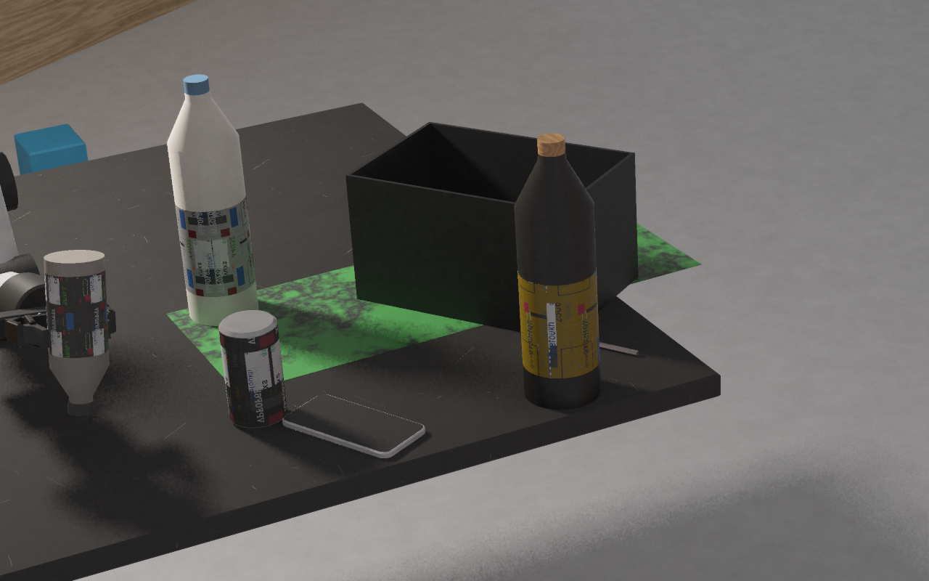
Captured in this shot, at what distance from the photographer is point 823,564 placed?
365.2cm

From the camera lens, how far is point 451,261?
2.530 meters

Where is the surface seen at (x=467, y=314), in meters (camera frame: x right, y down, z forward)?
(0.003, 0.029, 2.550)

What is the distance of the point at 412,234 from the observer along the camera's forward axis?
2.544m

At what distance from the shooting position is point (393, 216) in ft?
8.359

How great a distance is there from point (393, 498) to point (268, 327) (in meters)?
1.691

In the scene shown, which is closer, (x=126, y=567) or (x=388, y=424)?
(x=388, y=424)

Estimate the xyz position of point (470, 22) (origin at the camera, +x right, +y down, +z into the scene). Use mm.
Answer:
(20, -853, 6587)

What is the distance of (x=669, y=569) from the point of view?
3.667 meters

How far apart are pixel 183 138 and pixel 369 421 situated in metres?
0.439

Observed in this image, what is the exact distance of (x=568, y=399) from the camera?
2329 mm

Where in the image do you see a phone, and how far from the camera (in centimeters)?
(354, 425), 231.3 centimeters

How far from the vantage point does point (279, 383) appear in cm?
232.9

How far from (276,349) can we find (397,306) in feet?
1.048

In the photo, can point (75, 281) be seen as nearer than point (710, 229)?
Yes

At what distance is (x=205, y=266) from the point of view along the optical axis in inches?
100.50

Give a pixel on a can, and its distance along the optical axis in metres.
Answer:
(252,369), 2.300 metres

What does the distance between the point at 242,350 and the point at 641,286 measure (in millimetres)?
2532

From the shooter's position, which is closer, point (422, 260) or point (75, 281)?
point (75, 281)
